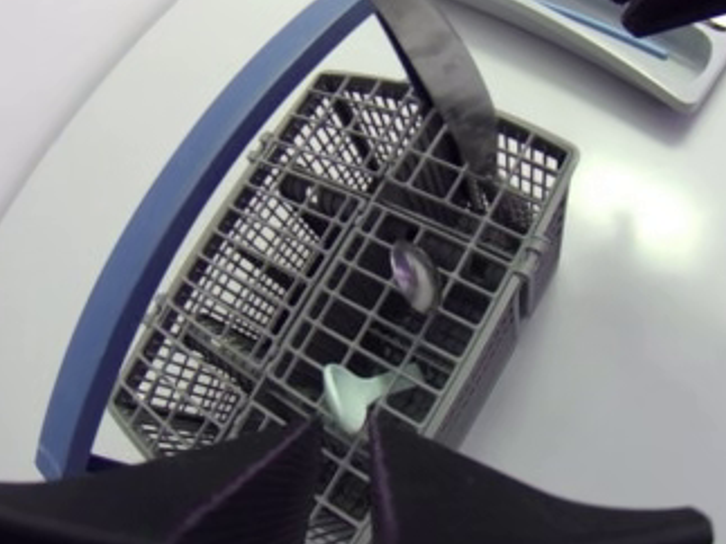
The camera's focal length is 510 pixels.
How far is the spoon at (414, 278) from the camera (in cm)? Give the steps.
Physical size: about 2.6 cm
Endpoints: (397, 243), (430, 309)
Apparent size = sqrt((430 - 397)^2 + (309 - 243)^2) = 74 px
Distance from the camera = focal length * physical size / apparent size = 510 * 2.6 / 74 = 17.9 cm
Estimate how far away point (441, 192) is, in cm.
22.6
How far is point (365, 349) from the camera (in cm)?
20.2
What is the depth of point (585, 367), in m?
0.287
